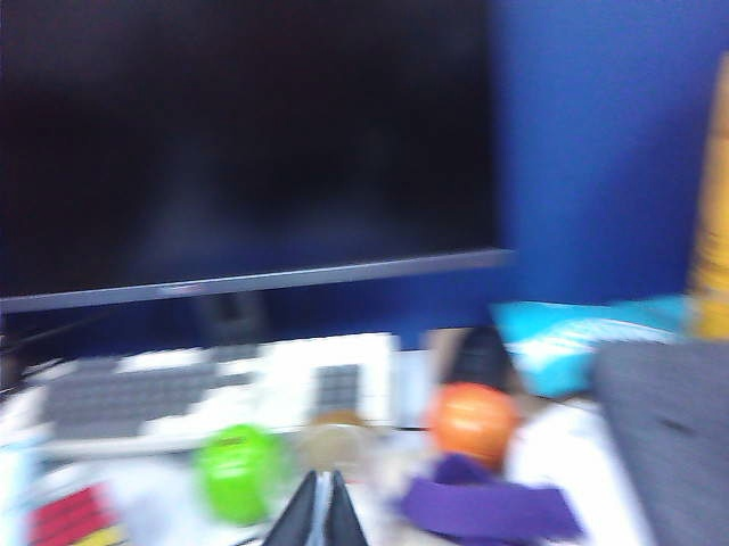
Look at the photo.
Is it pixel 486,289 or pixel 311,155 that's farther from the camera? -> pixel 486,289
From where this photo was taken, how far away is pixel 637,327 in m? Number only. -> 0.530
What's the additional depth of pixel 594,231 compared with pixel 482,109 in m? Number only. -> 0.141
What's the distance from my viewpoint to pixel 575,251 in m? Number only. -> 0.574
From this vantage point, how far off is pixel 355,365 in m? Number only. -> 0.562
